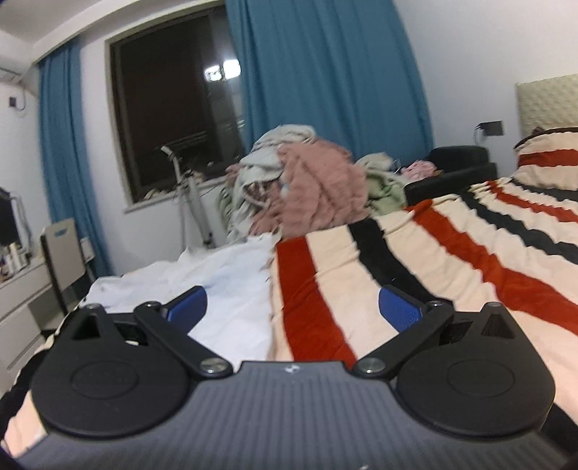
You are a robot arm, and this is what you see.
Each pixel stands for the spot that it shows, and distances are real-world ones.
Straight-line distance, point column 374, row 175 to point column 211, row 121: 4.0 ft.
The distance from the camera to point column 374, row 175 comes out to 4.5 ft.
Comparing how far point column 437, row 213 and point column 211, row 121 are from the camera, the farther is point column 211, row 121.
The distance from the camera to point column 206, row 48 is 5.4 ft.
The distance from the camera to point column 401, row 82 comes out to 5.5 ft.
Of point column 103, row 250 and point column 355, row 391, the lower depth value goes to point column 355, row 391.
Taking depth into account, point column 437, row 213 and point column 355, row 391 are 2.4 ft apart.
